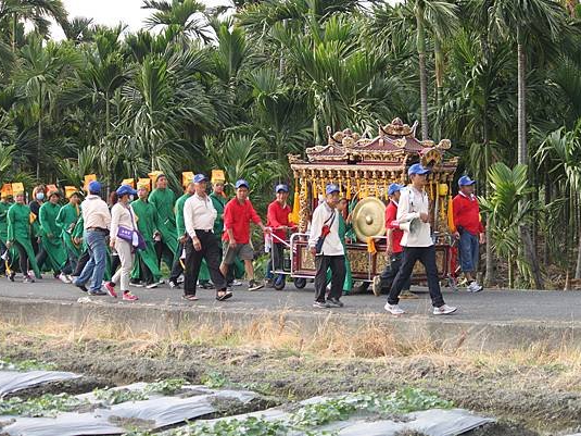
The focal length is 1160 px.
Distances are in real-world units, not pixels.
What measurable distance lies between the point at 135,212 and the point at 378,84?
5714 millimetres

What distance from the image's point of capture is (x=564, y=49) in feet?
63.8

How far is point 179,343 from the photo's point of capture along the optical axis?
39.6 feet

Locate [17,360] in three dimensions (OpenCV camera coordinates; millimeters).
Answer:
(-2679, 1399, 11454)

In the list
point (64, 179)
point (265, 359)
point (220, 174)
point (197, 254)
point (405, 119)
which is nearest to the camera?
point (265, 359)

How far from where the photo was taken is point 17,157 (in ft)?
90.3

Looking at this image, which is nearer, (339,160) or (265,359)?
(265,359)

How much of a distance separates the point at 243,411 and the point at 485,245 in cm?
1234

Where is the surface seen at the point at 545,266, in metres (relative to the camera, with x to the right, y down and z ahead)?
(4.62, 0.88, 20.99)

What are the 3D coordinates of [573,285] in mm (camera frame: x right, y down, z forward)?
(4662, 1108, 19084)

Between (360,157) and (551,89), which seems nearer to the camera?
(360,157)

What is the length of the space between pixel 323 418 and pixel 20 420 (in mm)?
2045

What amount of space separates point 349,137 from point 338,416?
25.8 ft

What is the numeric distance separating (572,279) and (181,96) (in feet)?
29.9

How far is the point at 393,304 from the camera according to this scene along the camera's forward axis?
1236 cm

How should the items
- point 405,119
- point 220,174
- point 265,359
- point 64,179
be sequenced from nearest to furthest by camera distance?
point 265,359 → point 220,174 → point 405,119 → point 64,179

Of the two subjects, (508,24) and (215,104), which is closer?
(508,24)

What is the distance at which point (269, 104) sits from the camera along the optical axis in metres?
22.0

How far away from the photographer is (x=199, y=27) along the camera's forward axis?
30.3m

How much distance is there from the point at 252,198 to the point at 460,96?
13.9 feet

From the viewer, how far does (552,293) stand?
1554 centimetres

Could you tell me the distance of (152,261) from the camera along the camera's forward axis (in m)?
17.5

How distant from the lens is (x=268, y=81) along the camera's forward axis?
2255 cm
